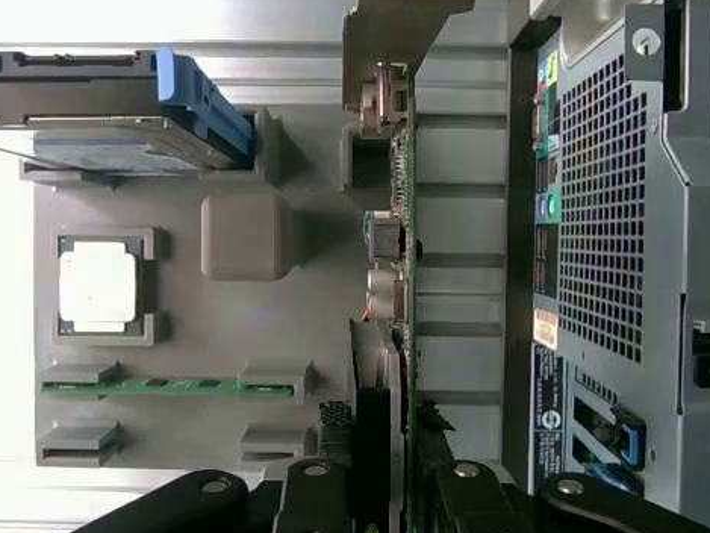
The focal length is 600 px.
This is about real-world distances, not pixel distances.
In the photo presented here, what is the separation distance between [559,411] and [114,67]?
27.5 cm

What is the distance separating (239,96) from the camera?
1.122 feet

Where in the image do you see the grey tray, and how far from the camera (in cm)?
(250,373), 32.4 cm

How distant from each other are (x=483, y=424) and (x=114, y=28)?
1.038 ft

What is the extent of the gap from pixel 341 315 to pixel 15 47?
250 millimetres

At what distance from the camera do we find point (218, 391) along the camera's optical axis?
12.63 inches

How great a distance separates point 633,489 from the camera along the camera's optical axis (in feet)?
0.659

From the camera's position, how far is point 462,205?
13.50 inches

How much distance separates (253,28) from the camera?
340mm

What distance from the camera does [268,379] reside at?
0.318m

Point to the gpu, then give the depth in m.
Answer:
(395, 252), 0.149 m

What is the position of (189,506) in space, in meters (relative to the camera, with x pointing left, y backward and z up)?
(0.026, -0.093, -0.037)

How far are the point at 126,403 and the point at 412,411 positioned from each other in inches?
10.16

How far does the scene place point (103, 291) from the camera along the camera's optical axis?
325mm

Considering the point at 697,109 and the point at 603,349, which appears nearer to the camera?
the point at 697,109

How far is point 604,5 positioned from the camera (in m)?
0.275

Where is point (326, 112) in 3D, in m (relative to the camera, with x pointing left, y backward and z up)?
(0.016, -0.336, 0.088)

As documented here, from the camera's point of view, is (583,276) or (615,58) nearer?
(615,58)

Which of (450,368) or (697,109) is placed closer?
(697,109)
